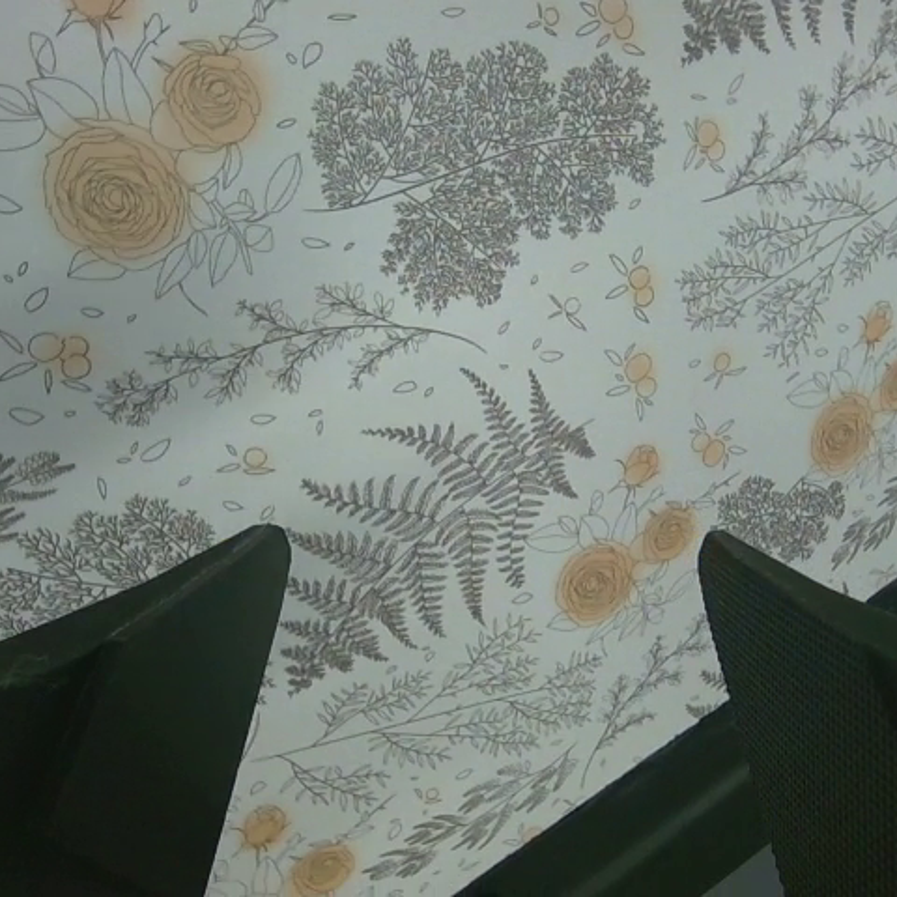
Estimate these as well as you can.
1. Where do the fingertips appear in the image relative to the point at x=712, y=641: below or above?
above
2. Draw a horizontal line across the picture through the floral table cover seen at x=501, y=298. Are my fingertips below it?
yes
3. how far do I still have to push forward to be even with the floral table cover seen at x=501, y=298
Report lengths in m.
about 0.139 meters
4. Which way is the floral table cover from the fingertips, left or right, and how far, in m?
right by 0.004 meters
